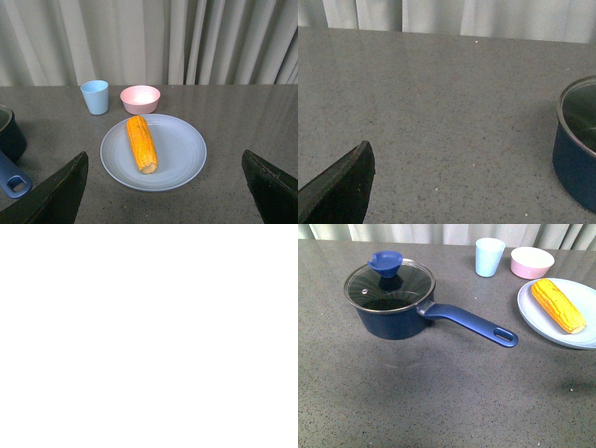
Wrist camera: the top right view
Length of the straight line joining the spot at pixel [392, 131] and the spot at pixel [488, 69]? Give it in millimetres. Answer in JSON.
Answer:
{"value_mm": 227}
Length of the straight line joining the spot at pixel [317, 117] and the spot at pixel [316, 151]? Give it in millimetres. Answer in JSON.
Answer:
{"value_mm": 77}
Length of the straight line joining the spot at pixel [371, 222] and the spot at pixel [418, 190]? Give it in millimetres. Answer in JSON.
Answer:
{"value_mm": 61}
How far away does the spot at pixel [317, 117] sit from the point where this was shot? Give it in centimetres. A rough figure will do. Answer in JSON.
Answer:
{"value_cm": 52}
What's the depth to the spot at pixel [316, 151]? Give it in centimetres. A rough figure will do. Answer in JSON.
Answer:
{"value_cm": 46}
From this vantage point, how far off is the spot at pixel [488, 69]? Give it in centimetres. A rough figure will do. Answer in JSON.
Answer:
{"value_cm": 62}
